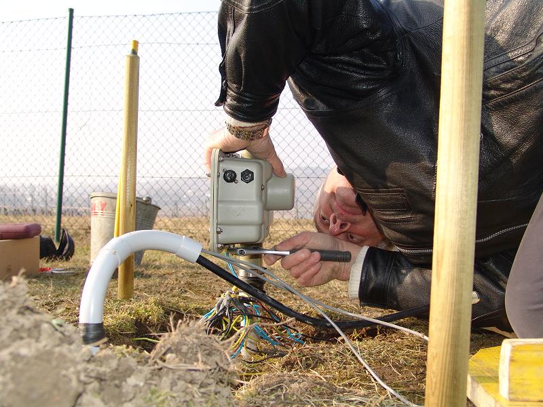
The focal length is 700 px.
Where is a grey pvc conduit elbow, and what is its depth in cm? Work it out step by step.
Location: (113, 262)
Opposite edges: (79, 312), (169, 232)
Size in pixels = sqrt((169 - 79)**2 + (312 - 232)**2) = 120 px
True size ~ 15.9 cm
Depth = focal length * true size / size in pixels = 700 * 15.9 / 120 = 92.8 cm
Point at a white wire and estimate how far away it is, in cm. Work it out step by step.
Location: (309, 298)
Opposite edges: (203, 249), (427, 339)
Size in pixels = sqrt((427 - 203)**2 + (339 - 249)**2) = 241 px
True size ~ 38.1 cm
Depth = focal length * true size / size in pixels = 700 * 38.1 / 241 = 110.7 cm
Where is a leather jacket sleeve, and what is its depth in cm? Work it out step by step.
Location: (417, 280)
Opposite edges: (361, 277), (503, 291)
Size in pixels = sqrt((503 - 361)**2 + (291 - 277)**2) = 143 px
True size ~ 25.8 cm
Depth = focal length * true size / size in pixels = 700 * 25.8 / 143 = 126.3 cm
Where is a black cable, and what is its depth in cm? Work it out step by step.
Location: (298, 314)
Opposite edges: (196, 261), (424, 312)
Size in pixels = sqrt((424 - 196)**2 + (312 - 261)**2) = 234 px
True size ~ 37.1 cm
Depth = focal length * true size / size in pixels = 700 * 37.1 / 234 = 111.0 cm
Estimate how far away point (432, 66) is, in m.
1.048
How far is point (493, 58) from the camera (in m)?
0.990
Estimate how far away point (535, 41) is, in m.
0.960
